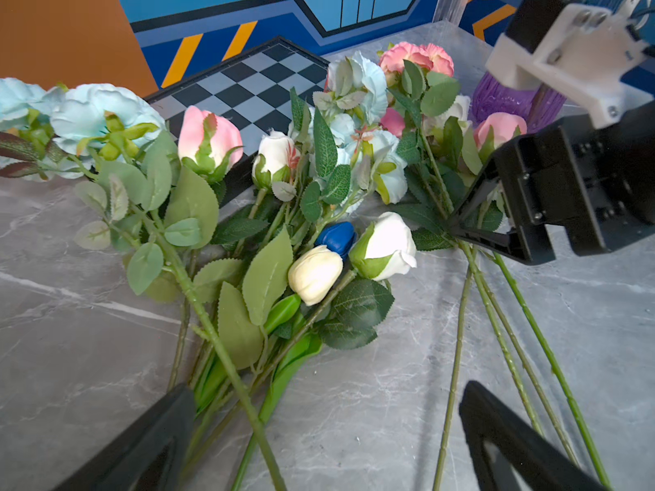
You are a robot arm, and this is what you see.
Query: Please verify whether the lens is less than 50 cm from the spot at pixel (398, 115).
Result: yes
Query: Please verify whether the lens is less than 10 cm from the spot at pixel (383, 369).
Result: no
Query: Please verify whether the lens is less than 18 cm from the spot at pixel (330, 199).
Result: no
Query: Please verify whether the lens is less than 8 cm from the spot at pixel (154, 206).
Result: no
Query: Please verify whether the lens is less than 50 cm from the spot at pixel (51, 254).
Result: yes
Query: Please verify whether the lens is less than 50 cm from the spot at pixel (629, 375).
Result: yes
